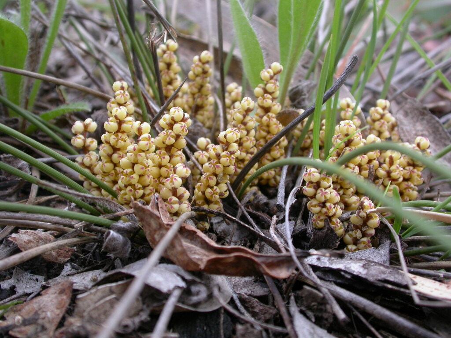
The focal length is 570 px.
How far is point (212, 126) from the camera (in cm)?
23.8
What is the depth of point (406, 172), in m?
0.20
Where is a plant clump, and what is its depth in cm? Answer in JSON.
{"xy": [237, 148], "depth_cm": 18.4}
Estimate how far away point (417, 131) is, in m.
0.24
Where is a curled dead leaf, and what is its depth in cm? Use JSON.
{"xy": [207, 249], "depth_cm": 16.9}
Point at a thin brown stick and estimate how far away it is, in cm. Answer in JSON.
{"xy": [294, 124], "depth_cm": 19.1}
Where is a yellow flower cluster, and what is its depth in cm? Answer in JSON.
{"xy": [361, 166], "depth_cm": 19.6}
